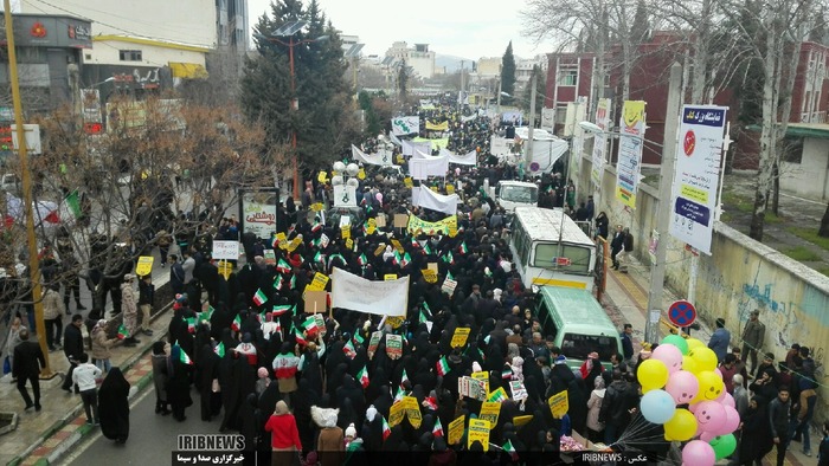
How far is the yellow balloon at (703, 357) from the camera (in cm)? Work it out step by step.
Edges: (690, 356), (716, 356)
Real span: about 32.2 cm
Span in pixels = 716 - 690 = 26 px
Focal length: about 750 px
Distance from the camera = focal length * real span / span in pixels = 750 * 32.2 / 26 = 928.8 cm
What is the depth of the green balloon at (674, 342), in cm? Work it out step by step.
Edges: (662, 339), (688, 352)
Real span: about 37.8 cm
Span in pixels = sqrt((688 - 662)^2 + (352 - 339)^2) = 29 px
Distance from the camera = focal length * real span / span in pixels = 750 * 37.8 / 29 = 977.6 cm
